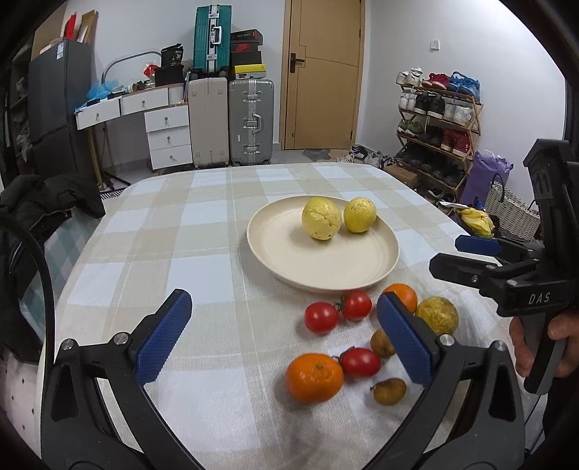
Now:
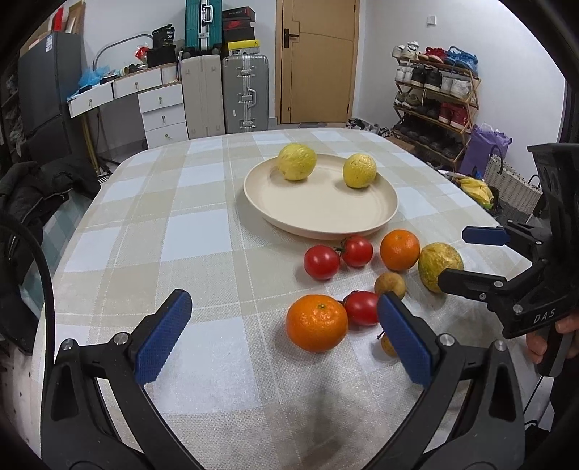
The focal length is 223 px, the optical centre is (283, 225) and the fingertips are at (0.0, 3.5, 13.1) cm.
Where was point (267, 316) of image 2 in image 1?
[268, 367]
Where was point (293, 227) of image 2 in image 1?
[294, 282]
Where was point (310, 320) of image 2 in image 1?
[308, 379]
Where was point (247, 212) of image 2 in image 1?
[250, 260]
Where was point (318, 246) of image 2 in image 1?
[319, 302]
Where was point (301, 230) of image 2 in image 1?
[302, 285]
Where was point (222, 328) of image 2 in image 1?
[225, 377]
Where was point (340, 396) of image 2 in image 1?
[333, 439]
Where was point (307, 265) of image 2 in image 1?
[307, 320]
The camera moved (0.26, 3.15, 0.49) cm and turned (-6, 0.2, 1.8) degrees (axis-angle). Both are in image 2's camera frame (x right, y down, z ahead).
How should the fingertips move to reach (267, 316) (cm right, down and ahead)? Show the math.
Match in image 1: (268, 367)
Lens distortion: too large to triangulate
Depth ≈ 17.0 cm
Right of the camera ≈ -1.3 cm
Down from the camera ≈ 7.4 cm
From the fingertips = (right, down, depth) − fingertips = (-1.3, 7.4, 17.0) − (0.0, 3.5, 13.1) = (-1.3, 3.9, 3.9) cm
Would closing now pinch that exact spot? no
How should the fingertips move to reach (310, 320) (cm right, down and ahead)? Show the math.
Match in image 1: (308, 379)
Lens distortion: too large to triangulate
Depth ≈ 13.1 cm
Right of the camera ≈ 1.7 cm
Down from the camera ≈ 6.1 cm
From the fingertips = (right, down, depth) − fingertips = (1.7, 6.1, 13.1) − (0.0, 3.5, 13.1) = (1.7, 2.6, 0.0) cm
Would closing now pinch that exact spot? no
